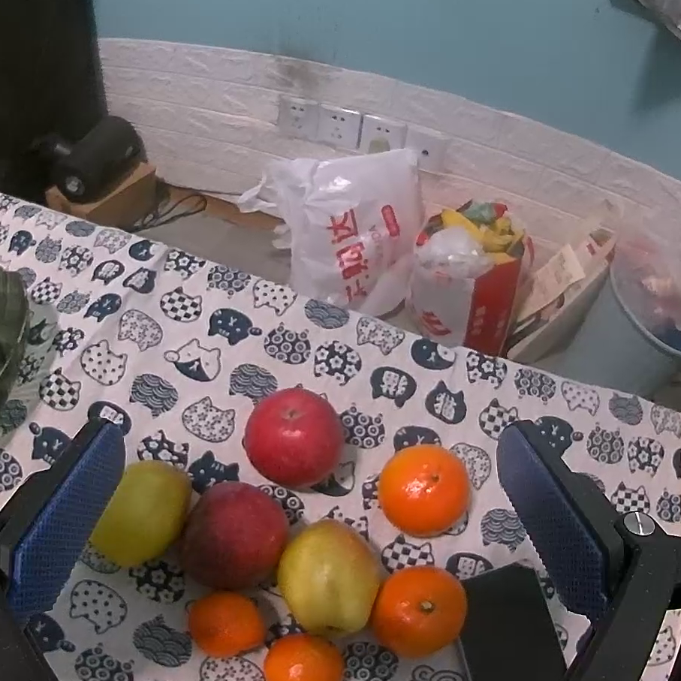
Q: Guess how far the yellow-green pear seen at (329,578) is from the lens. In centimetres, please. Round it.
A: 23 cm
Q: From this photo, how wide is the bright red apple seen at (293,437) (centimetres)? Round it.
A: 7 cm
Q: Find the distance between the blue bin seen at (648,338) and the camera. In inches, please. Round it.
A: 22 in
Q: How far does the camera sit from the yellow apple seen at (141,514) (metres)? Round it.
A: 0.25 m
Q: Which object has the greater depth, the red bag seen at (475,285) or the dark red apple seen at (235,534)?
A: The red bag
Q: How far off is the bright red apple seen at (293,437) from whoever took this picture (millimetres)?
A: 298 mm
